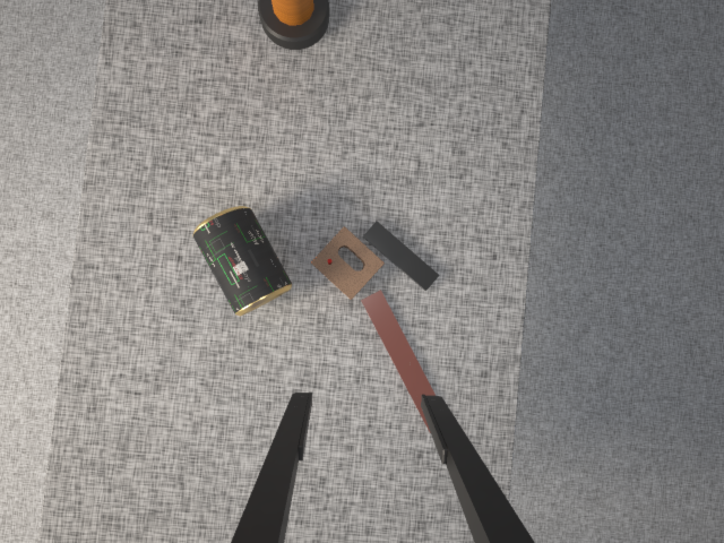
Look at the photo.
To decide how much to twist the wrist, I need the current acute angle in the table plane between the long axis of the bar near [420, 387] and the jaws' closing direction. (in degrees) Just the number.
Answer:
61
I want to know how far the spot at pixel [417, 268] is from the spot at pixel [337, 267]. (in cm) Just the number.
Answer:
10.3
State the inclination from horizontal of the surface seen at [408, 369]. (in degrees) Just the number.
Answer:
0
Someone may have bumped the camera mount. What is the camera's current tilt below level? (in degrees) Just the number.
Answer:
85
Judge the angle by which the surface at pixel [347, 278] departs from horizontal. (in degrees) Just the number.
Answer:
0
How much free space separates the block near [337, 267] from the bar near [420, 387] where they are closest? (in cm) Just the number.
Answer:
1.0
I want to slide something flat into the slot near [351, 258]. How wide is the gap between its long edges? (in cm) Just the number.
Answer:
1.6
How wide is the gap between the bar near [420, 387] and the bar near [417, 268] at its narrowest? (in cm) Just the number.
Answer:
3.6
